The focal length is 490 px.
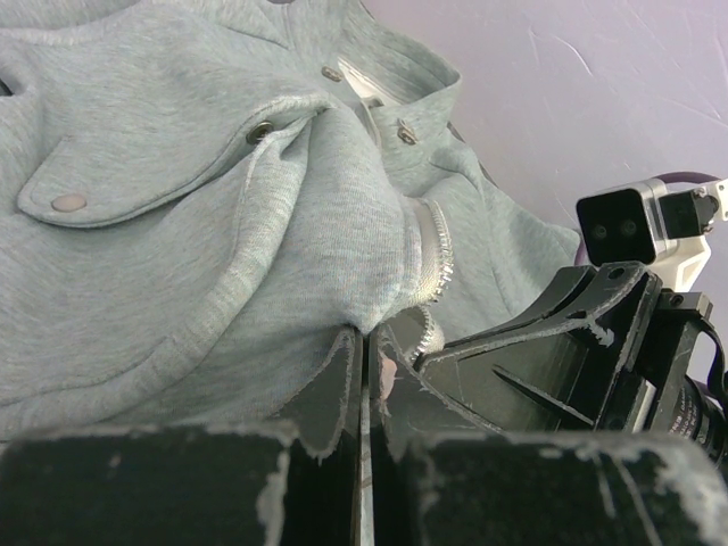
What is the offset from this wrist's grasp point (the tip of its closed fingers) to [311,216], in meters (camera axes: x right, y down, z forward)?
(-0.020, -0.039, 0.021)

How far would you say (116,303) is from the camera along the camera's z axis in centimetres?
23.0

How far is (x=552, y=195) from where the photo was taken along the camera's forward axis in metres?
0.657

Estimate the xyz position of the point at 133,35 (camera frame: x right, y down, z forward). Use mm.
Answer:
(-166, -171, 357)

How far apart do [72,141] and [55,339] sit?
0.129 metres

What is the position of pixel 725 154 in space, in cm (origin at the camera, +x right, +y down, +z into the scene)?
(39.3, -13.0, 52.2)

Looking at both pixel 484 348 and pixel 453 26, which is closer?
pixel 484 348

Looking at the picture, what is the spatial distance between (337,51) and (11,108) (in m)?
0.373

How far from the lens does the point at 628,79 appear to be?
0.560 metres

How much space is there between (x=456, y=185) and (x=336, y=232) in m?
0.373

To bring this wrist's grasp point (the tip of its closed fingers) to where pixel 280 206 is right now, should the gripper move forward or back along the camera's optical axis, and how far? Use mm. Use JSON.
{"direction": "forward", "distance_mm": 25}

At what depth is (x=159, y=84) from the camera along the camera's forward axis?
34.5cm

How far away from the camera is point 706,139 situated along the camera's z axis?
52.8 cm

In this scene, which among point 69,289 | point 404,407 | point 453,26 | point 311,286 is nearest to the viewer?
point 404,407

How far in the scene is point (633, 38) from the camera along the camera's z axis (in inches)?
21.44

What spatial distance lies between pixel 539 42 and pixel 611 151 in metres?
0.163

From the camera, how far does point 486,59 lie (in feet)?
2.156

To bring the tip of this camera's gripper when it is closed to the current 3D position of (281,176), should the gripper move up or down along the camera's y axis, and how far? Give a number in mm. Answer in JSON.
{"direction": "up", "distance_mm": 55}

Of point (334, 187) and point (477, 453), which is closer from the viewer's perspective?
point (477, 453)

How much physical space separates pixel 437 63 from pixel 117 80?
0.376 meters

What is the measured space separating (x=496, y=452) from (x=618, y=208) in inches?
10.25

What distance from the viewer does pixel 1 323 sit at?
0.717 ft

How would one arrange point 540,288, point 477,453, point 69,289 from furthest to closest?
1. point 540,288
2. point 69,289
3. point 477,453

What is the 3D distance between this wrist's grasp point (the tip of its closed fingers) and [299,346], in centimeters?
2.4

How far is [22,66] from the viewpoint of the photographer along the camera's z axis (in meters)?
0.282

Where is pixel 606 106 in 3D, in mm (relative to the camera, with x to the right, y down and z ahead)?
(292, -200, 582)

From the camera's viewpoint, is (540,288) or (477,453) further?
(540,288)
